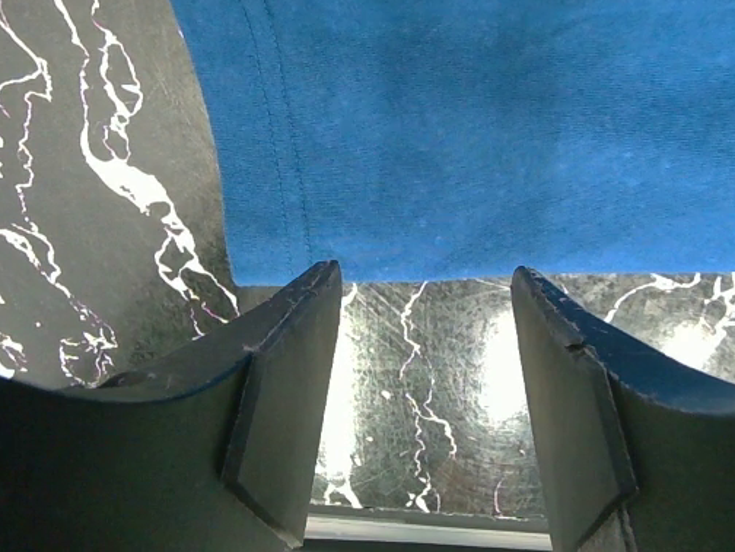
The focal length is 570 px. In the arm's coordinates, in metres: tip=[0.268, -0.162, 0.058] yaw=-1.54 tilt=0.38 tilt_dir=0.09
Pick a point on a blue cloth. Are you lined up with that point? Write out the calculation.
Blue cloth: pixel (479, 63)
Going straight down, the gripper lands at: (430, 212)
Offset right in the picture: about 0.013 m
Offset up in the picture: about 0.047 m
Picture right, in the arm's axes = (cos(yaw), sin(yaw)) = (cos(-1.54), sin(-1.54)) = (0.031, -1.000)
Picture up, in the arm's axes = (-sin(yaw), cos(yaw)) = (1.000, 0.031)
Move = offset right * picture right + offset up * picture up = 0.013 * (0.031, -1.000) + 0.047 * (1.000, 0.031) = (0.047, -0.012) m
Goal = tip + move = (0.268, -0.162) + (0.047, -0.012) = (0.315, -0.174) m
Distance to move = sqrt(0.047^2 + (-0.012)^2) = 0.049 m
Lined up (within 0.02 m)? 0.049 >= 0.02, so no
